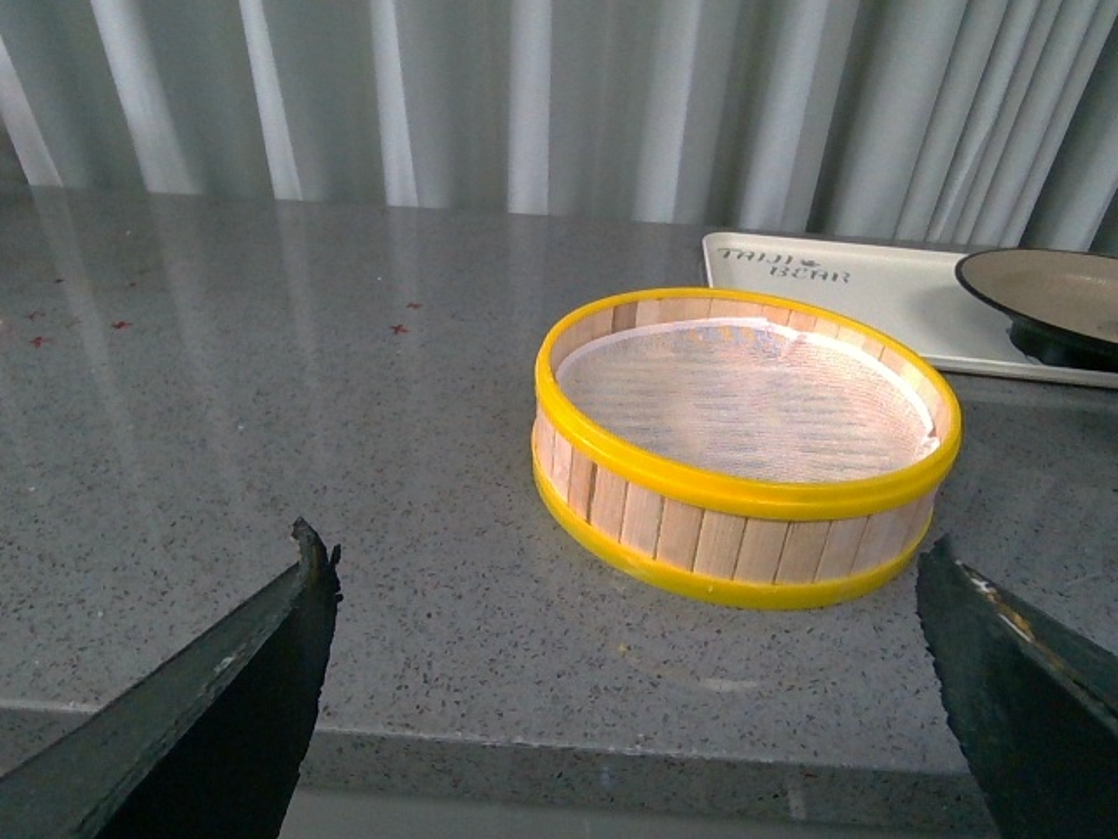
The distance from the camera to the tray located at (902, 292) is 0.67 metres.
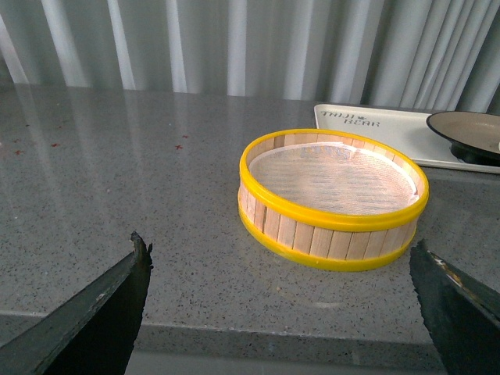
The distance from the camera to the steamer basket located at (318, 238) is 0.30 metres.
